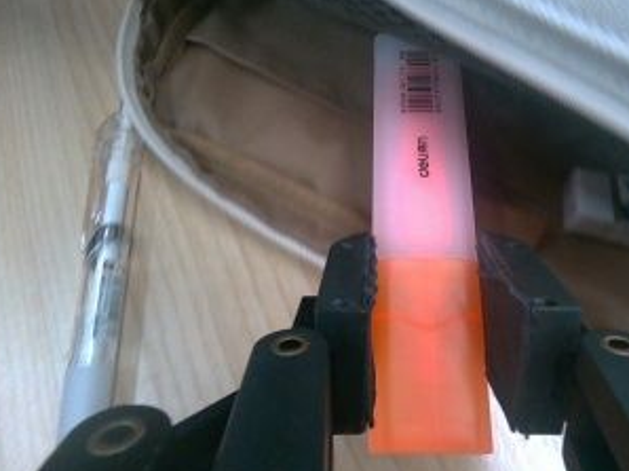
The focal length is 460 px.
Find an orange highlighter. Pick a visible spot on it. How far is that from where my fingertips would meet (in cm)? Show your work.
Where the fingertips would meet: at (421, 271), depth ≈ 11.2 cm
Orange highlighter: at (431, 408), depth ≈ 7.4 cm
Ahead = object depth - fingertip depth = 7.4 - 11.2 = -3.8 cm
Right of the fingertips ≈ -0.1 cm
Down from the fingertips ≈ 2.0 cm
Distance = √(ahead² + right² + down²) = √((-3.8)² + (-0.1)² + 2.0²) = 4.3 cm
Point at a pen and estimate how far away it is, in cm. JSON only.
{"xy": [89, 381], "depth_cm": 12.9}
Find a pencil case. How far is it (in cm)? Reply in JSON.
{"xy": [592, 98], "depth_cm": 8.3}
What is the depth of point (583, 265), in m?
0.139
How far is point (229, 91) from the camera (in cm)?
16.1
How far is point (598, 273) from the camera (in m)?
0.138
